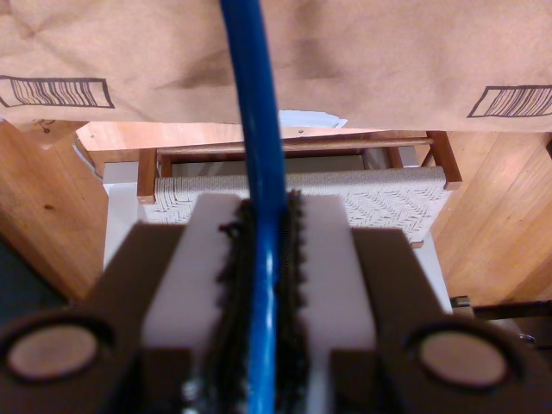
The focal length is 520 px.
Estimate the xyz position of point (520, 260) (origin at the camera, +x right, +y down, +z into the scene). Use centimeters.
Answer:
(119.0, 27.4, 264.6)

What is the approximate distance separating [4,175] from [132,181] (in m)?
0.483

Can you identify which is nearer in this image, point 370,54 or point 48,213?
point 370,54

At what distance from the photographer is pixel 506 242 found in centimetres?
248.4

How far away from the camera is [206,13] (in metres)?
0.326

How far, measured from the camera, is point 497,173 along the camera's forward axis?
6.618 ft

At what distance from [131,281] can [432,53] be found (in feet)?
1.152

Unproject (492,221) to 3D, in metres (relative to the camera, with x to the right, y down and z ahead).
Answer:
(0.918, 0.070, 2.306)

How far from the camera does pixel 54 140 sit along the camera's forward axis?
0.430 meters

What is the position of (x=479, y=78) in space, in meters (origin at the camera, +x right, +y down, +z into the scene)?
(0.150, -0.097, 0.402)

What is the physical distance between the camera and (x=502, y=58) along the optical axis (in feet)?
1.272

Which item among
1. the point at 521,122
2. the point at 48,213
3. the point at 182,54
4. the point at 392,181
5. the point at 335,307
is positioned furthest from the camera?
the point at 48,213

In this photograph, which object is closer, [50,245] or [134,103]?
[134,103]

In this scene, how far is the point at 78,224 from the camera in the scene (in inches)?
82.17

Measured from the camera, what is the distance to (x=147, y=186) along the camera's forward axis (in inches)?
51.27

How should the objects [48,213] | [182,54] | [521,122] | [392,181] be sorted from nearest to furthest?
[182,54] < [521,122] < [392,181] < [48,213]

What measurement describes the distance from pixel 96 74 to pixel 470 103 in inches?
11.19

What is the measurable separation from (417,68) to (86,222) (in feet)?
6.242

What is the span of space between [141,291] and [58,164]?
73.25 inches

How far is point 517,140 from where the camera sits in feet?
6.108

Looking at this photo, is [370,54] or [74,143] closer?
[370,54]

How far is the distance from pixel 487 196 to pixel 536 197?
0.217 metres

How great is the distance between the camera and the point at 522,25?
0.367 metres
